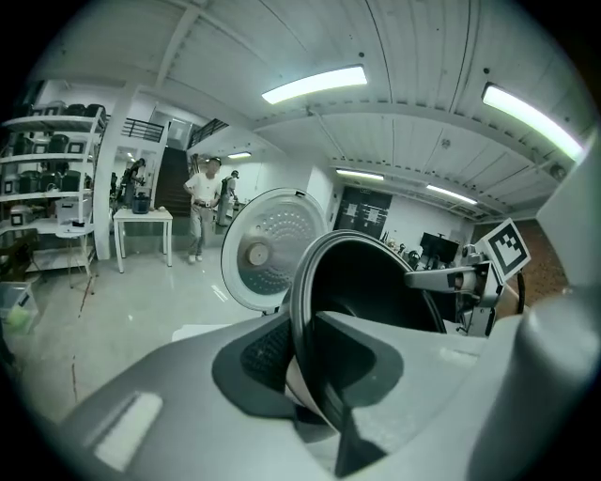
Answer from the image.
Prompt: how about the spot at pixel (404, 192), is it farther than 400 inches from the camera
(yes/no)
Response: no

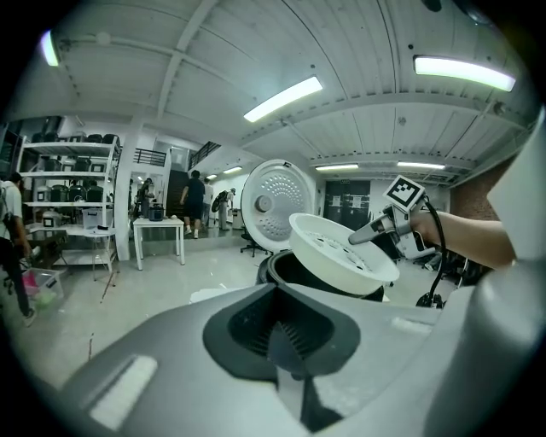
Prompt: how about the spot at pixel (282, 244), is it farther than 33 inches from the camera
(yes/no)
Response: no

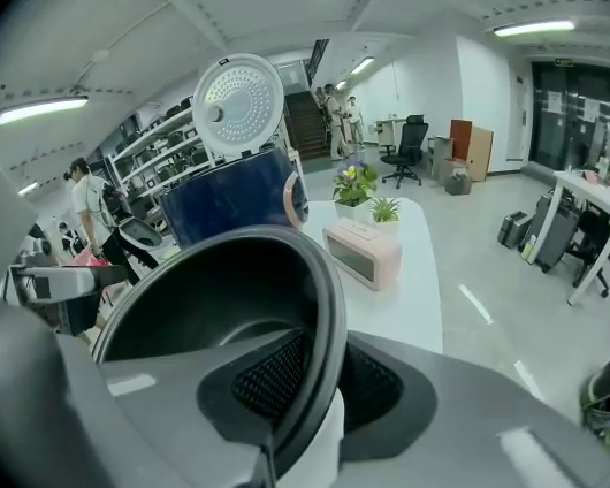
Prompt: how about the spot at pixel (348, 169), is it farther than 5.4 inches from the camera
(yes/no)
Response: yes

